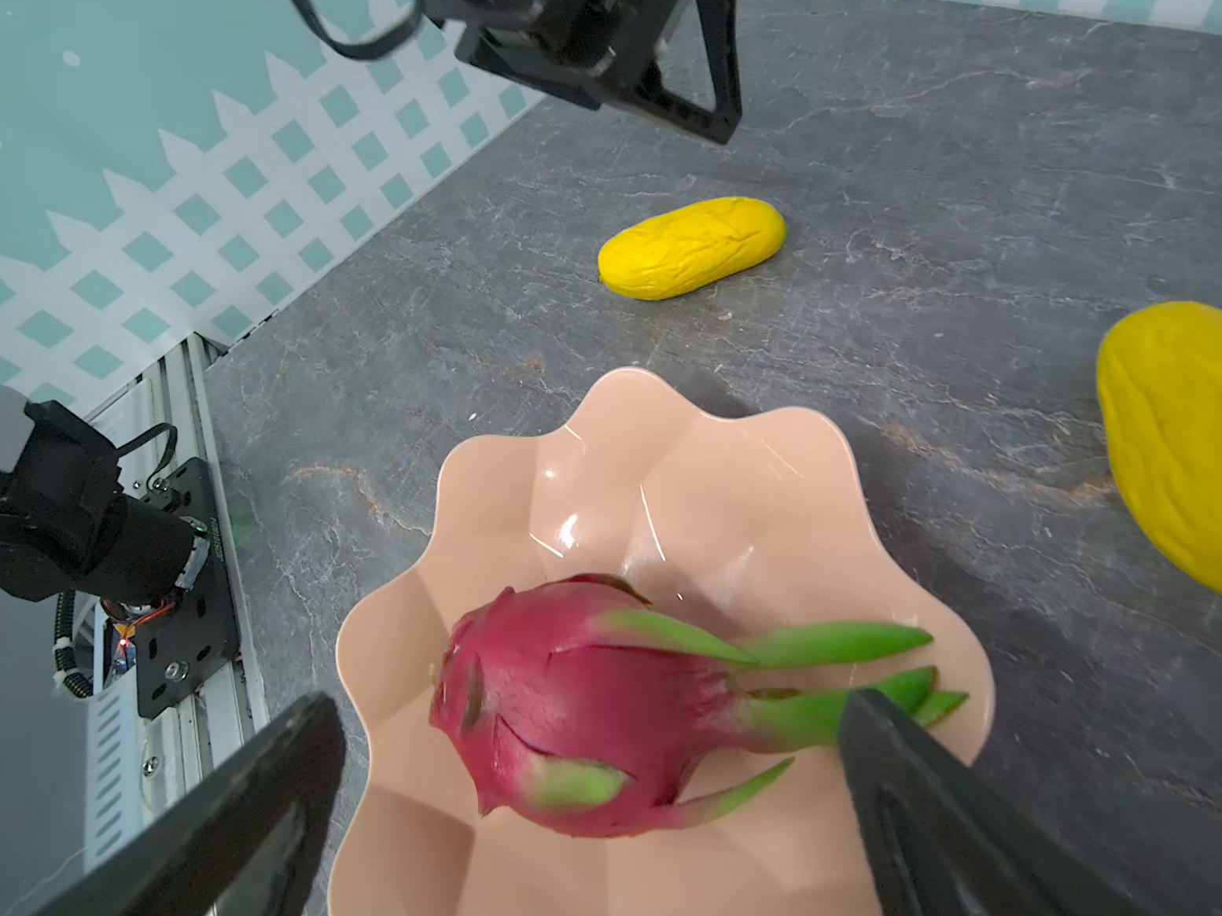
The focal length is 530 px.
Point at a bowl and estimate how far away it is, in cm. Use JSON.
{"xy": [669, 496], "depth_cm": 27.7}
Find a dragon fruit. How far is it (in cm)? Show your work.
Location: (585, 699)
Endpoints: (433, 678), (817, 744)
Apparent span = sqrt((817 - 433)^2 + (744 - 678)^2) = 390 px
Real span: about 13.7 cm
Distance from the camera = focal length * real span / apparent span = 530 * 13.7 / 390 = 18.6 cm
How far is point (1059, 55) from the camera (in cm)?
36.9
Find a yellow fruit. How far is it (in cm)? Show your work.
Location: (706, 240)
Endpoints: (601, 278), (781, 217)
Apparent span = sqrt((781 - 601)^2 + (278 - 217)^2) = 190 px
Real span: about 12.1 cm
Distance from the camera = focal length * real span / apparent span = 530 * 12.1 / 190 = 33.8 cm
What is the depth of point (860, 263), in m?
0.340
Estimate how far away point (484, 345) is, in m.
0.424
